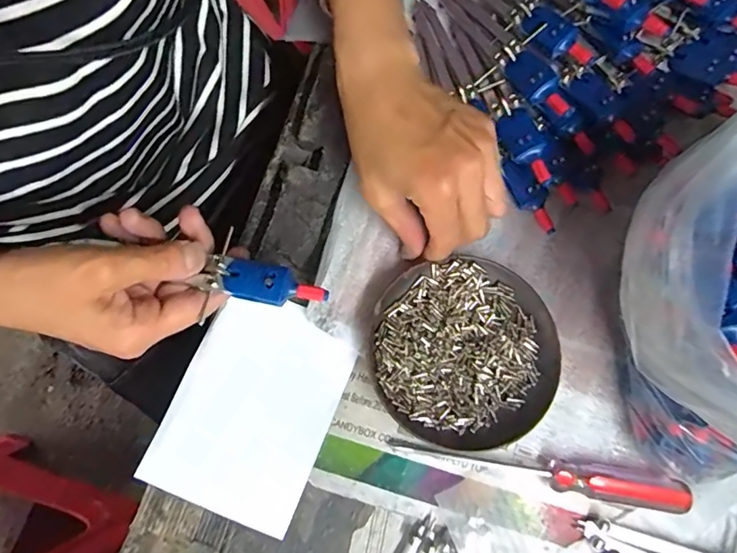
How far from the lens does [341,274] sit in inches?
13.22

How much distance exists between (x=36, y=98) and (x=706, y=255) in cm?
32.5

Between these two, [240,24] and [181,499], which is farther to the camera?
[240,24]

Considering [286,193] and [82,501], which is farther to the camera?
[82,501]

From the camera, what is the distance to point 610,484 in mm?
299

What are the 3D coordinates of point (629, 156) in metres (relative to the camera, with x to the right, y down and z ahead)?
(0.188, -0.087, 0.365)

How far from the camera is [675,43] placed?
36.1 centimetres

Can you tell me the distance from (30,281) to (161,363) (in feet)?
0.749

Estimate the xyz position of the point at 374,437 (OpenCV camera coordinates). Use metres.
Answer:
(0.004, 0.100, 0.313)

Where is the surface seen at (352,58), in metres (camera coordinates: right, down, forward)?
(-0.009, -0.123, 0.285)

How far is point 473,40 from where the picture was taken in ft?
1.200

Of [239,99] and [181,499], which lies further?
[239,99]

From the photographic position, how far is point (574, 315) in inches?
13.44

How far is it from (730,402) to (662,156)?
0.200 m

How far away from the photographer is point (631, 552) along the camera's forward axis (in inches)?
11.87

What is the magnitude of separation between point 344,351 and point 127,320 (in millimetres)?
129

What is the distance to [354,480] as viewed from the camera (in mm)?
307

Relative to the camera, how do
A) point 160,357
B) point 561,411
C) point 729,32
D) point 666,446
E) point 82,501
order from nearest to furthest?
point 666,446
point 561,411
point 729,32
point 160,357
point 82,501

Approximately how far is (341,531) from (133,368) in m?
0.258

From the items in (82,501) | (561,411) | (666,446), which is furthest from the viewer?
(82,501)

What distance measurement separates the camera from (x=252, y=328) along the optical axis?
1.065ft

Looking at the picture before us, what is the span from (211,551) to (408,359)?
15.8 cm

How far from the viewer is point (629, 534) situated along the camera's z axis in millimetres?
304
